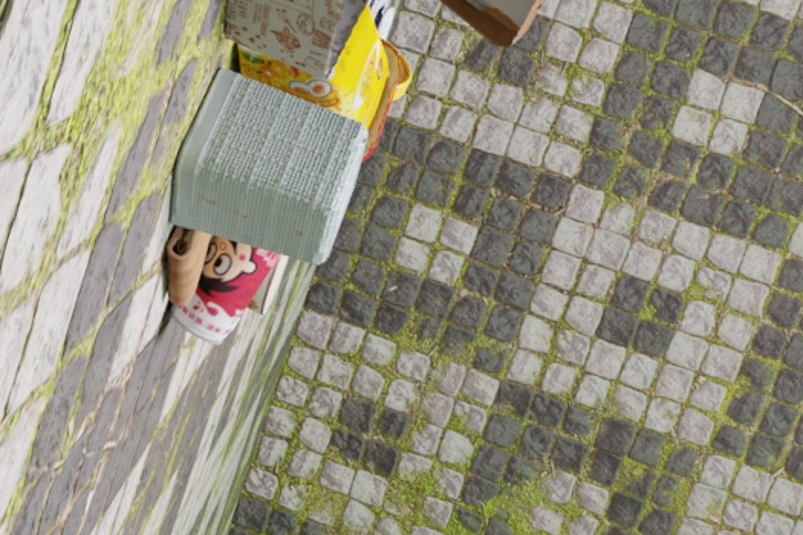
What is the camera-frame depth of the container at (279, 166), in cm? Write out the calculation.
Edges: (183, 142), (349, 203)
Actual size parallel to the image plane ≈ 12.1 cm
Apparent size = √((349 - 183)² + (203 - 142)²) = 177 px
Focal length ≈ 1400 px
Distance from the camera = focal length · actual size / apparent size = 1400 · 12.1 / 177 = 95.7 cm
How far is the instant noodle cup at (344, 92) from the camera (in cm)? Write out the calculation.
Edges: (236, 52), (375, 148)
Actual size parallel to the image plane ≈ 12.6 cm
Apparent size = √((375 - 236)² + (148 - 52)²) = 169 px
Distance from the camera = focal length · actual size / apparent size = 1400 · 12.6 / 169 = 104.4 cm
